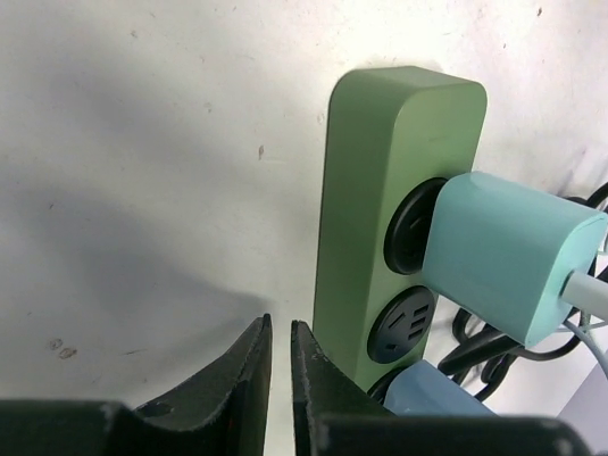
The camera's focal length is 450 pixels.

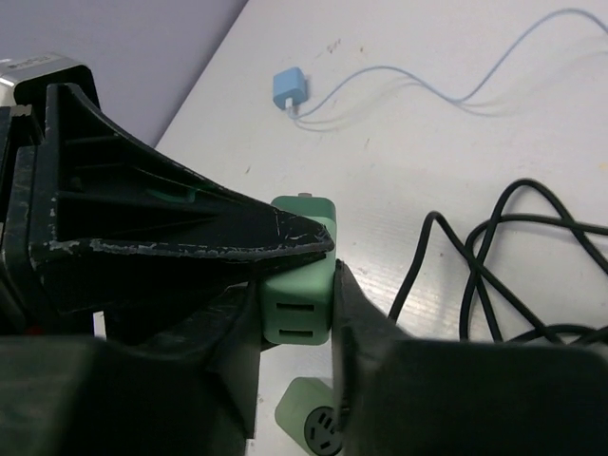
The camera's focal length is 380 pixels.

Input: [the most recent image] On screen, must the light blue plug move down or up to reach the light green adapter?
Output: down
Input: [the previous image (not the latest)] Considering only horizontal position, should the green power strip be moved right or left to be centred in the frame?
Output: left
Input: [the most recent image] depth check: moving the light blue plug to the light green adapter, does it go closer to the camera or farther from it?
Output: closer
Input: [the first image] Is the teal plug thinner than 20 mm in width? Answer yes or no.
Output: no
